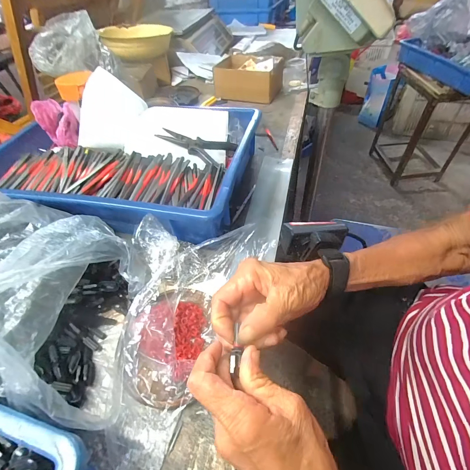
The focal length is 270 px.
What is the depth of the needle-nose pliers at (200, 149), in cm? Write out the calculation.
Edge pixels: (154, 134), (235, 150)
True size parallel to the image plane ≈ 14.4 cm
Size in pixels = √((235 − 154)² + (150 − 134)²) = 83 px
Depth = focal length × true size ÷ size in pixels = 270 × 14.4 ÷ 83 = 46.8 cm
